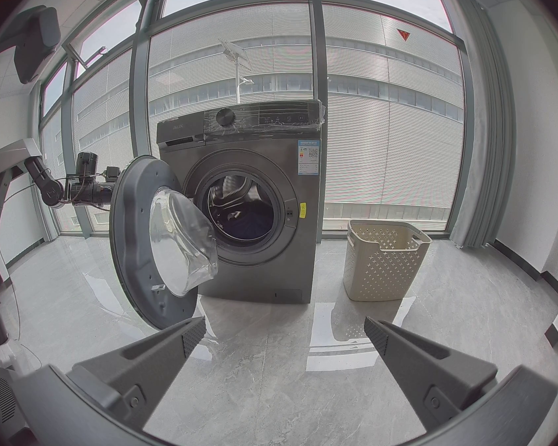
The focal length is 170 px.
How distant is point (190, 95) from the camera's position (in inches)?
42.99

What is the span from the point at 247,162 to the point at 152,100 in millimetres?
1447

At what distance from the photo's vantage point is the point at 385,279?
2.264 ft

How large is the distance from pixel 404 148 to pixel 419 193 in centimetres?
43.4

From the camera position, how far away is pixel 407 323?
59.6 centimetres

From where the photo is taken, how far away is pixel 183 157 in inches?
21.67

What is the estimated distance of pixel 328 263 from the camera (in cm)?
109.6

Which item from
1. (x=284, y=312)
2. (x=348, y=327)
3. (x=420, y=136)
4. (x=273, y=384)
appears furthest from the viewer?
(x=420, y=136)

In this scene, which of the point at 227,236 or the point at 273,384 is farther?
the point at 227,236

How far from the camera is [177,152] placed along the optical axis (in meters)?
0.545

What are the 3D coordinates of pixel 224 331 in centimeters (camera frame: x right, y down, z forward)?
(-23.7, 46.4, 63.5)

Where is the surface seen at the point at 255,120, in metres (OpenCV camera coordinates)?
(-0.071, -0.314, 0.483)

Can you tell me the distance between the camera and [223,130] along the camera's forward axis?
0.498 meters

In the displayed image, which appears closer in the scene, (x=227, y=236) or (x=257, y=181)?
(x=257, y=181)

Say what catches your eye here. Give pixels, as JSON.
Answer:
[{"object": "clear inner bowl", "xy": [181, 241]}]

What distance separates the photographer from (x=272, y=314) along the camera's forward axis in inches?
28.70

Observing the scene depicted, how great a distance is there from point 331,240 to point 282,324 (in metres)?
0.882

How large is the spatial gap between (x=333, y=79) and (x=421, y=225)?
4.891 ft
